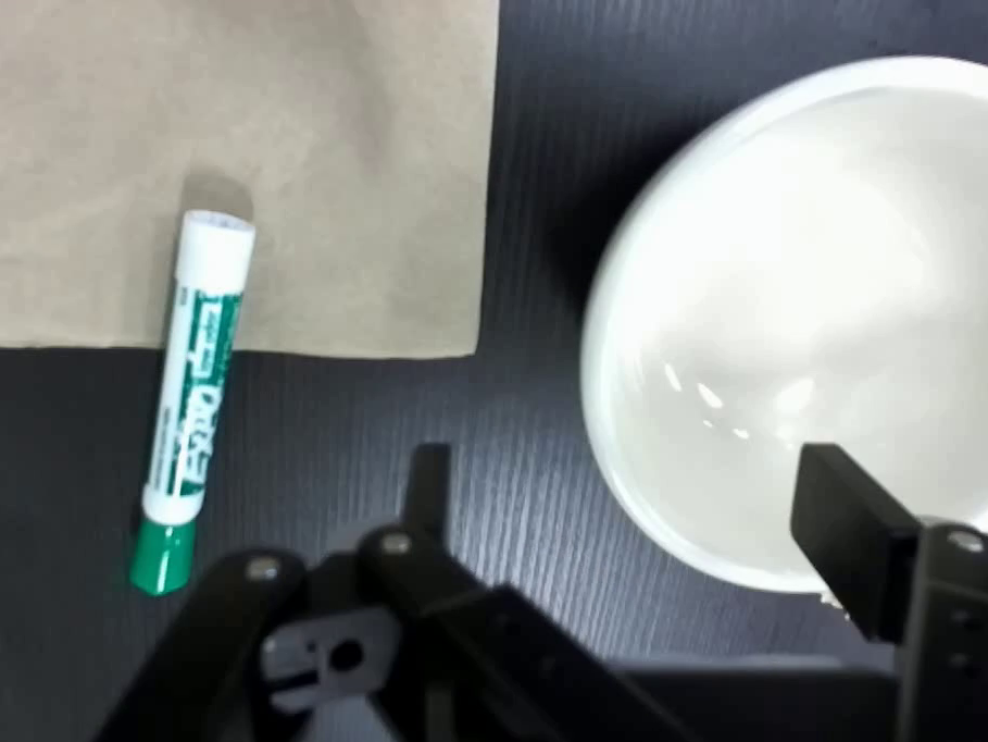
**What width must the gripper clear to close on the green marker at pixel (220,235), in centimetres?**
1.6 centimetres

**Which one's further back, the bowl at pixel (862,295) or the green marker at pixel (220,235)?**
the bowl

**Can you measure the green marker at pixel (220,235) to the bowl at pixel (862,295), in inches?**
7.4 inches

